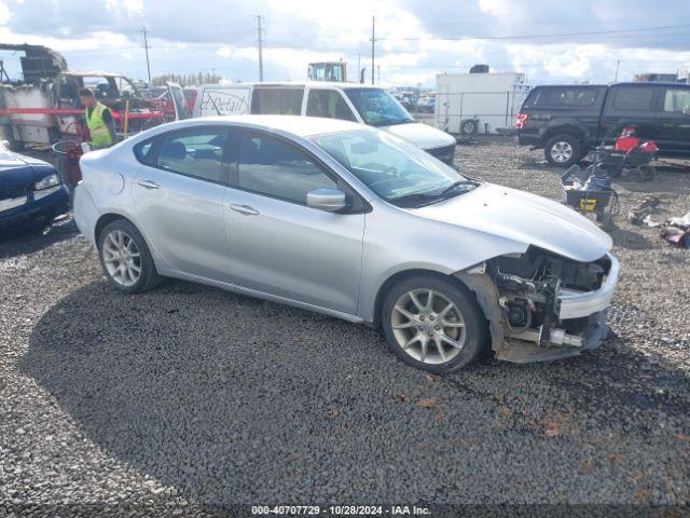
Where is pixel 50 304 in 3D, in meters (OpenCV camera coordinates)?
(-2.69, 0.42, 5.06)

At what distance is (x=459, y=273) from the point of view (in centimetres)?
352

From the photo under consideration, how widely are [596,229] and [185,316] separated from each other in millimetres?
3363

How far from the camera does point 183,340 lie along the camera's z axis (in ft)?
14.1

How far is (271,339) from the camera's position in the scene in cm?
427

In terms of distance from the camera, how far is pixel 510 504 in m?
2.62

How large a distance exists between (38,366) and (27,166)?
4.02 meters

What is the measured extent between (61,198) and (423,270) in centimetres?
571

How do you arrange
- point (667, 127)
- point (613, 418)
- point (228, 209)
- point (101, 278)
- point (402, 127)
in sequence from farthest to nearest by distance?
point (667, 127) > point (402, 127) > point (101, 278) > point (228, 209) > point (613, 418)

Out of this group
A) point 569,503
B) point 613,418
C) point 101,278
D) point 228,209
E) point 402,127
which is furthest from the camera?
point 402,127

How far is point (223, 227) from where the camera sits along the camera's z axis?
4.36 metres

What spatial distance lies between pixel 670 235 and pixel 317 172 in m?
5.09

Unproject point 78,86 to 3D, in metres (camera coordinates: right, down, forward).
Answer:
(-7.56, -4.87, 15.70)

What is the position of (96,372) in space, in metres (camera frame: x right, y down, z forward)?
(-1.72, 0.79, 3.83)

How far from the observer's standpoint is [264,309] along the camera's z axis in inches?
189

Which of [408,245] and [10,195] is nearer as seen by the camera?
[408,245]

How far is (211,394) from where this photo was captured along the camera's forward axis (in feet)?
11.7

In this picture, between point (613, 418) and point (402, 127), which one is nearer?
point (613, 418)

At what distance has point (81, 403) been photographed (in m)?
3.47

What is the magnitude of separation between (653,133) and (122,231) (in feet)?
38.9

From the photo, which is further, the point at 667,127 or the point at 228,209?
the point at 667,127

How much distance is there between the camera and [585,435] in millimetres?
3111

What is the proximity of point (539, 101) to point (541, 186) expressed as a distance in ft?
12.4
